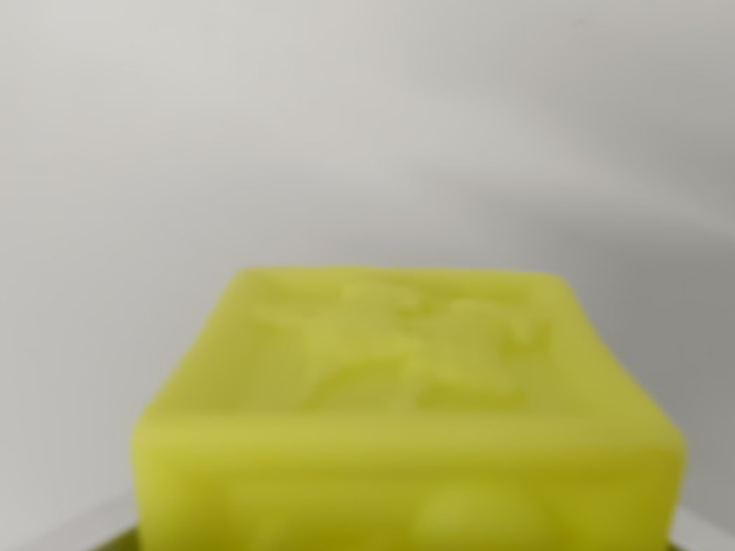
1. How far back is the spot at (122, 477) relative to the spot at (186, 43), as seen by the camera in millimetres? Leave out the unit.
45
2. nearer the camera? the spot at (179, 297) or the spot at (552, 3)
spot at (552, 3)
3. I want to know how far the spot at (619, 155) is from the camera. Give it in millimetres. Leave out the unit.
236
